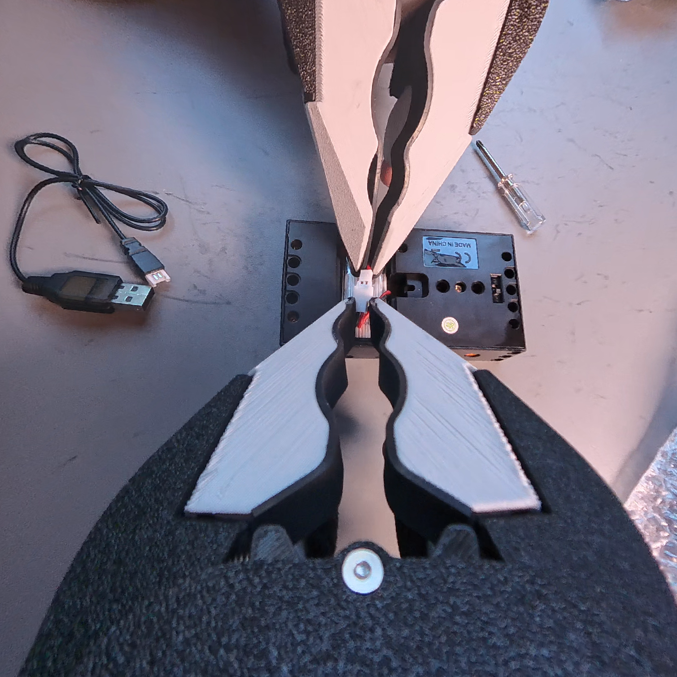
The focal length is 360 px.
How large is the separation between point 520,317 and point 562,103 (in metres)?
0.160

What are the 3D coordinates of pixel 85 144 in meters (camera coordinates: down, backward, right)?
(-0.095, -0.190, -0.122)

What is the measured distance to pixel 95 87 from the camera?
0.198 metres

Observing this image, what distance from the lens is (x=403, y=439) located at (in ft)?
0.249

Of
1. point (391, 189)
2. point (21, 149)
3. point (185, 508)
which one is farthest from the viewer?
point (21, 149)

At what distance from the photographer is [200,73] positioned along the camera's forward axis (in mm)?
204

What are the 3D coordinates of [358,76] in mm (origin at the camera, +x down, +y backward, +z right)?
(-85, -118, 8)

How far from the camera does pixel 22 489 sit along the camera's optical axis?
0.497 ft

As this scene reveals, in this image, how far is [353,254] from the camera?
0.150 metres

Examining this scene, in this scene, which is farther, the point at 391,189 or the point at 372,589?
the point at 391,189

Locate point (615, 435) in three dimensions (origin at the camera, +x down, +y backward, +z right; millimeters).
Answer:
(47, -165, 137)

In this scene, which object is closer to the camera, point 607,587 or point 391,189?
point 607,587

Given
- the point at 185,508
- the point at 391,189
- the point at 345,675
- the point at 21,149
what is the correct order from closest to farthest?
the point at 345,675, the point at 185,508, the point at 391,189, the point at 21,149

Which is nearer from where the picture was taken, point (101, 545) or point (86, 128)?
point (101, 545)

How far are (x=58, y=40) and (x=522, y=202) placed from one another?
26.0cm

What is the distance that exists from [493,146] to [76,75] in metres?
0.226

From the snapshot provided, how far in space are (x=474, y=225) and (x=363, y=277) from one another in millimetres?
82

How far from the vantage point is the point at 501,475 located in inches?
2.63

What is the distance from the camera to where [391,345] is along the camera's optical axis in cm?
10.5

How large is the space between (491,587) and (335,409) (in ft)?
0.384

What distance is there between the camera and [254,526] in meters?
0.064

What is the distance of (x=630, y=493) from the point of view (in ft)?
0.519

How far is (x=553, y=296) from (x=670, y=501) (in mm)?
106
